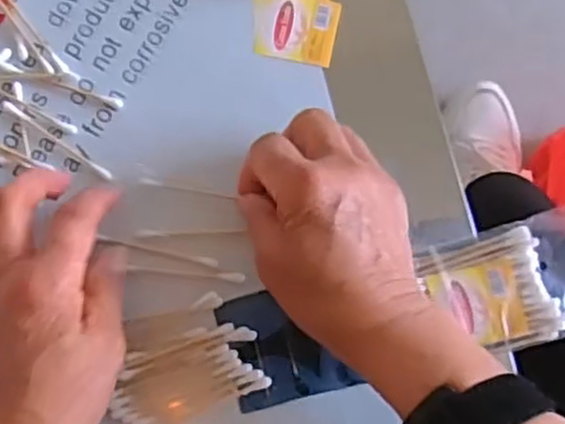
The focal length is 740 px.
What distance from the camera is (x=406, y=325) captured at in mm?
321

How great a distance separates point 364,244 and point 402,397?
69mm

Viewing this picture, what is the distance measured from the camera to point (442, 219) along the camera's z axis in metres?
0.416

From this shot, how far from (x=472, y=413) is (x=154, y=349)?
167 mm

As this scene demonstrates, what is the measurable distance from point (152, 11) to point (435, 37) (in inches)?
23.87

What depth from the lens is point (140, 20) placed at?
0.423 meters

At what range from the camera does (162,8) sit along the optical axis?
1.394 feet

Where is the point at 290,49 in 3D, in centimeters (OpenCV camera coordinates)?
(0.4, -9.2, 42.2)

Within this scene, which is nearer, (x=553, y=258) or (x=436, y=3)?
(x=553, y=258)

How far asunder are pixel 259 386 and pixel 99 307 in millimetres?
98

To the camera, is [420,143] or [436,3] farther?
[436,3]

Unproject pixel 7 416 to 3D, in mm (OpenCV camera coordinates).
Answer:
(-119, 89, 308)

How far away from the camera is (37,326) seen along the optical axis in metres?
0.311

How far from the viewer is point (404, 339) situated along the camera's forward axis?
318 millimetres

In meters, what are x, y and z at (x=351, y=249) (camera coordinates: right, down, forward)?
(0.030, 0.017, 0.334)

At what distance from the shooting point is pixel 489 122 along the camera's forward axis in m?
0.839

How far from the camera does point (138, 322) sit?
383 millimetres

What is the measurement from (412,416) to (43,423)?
0.156 metres

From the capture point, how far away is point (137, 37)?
1.383 feet

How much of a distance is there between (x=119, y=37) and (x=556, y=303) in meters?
0.277
